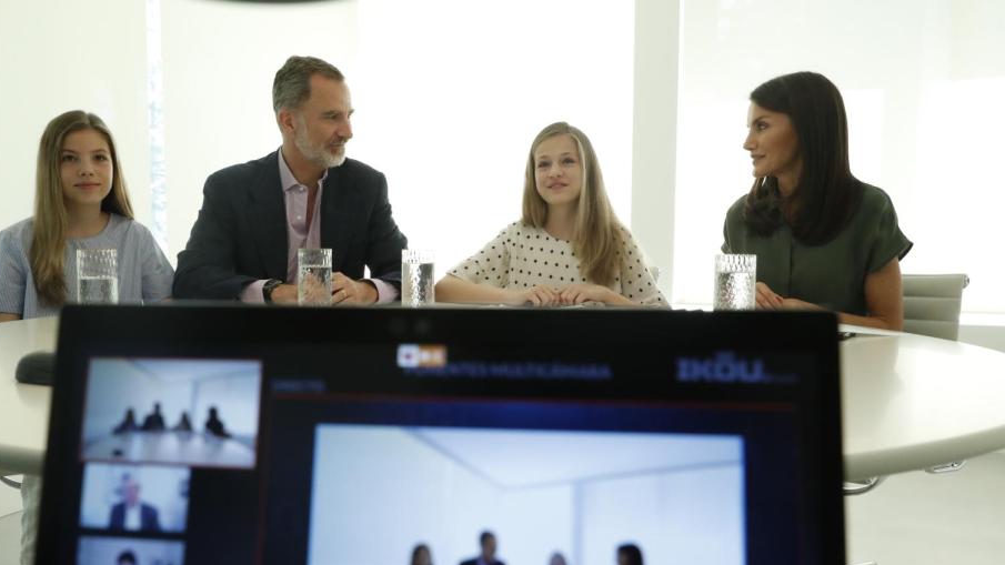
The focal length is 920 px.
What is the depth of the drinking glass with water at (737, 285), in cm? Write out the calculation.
Opposite edges: (735, 254), (735, 310)
Real size ~ 10.6 cm
Apparent size = 310 - 254 = 56 px
Distance from the camera = focal length * real size / apparent size = 920 * 10.6 / 56 = 174.1 cm
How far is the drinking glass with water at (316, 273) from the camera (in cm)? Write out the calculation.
Opposite edges: (315, 248), (315, 304)
Real size ~ 11.8 cm
Apparent size = 304 - 248 = 56 px
Distance from the camera = focal length * real size / apparent size = 920 * 11.8 / 56 = 193.9 cm
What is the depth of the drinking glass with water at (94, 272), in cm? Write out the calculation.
Opposite edges: (97, 248), (97, 303)
Real size ~ 10.3 cm
Apparent size = 303 - 248 = 55 px
Distance from the camera = focal length * real size / apparent size = 920 * 10.3 / 55 = 172.3 cm
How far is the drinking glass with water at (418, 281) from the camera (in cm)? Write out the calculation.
Opposite edges: (419, 250), (418, 306)
Real size ~ 12.3 cm
Apparent size = sqrt((419 - 418)**2 + (306 - 250)**2) = 56 px
Distance from the camera = focal length * real size / apparent size = 920 * 12.3 / 56 = 202.1 cm
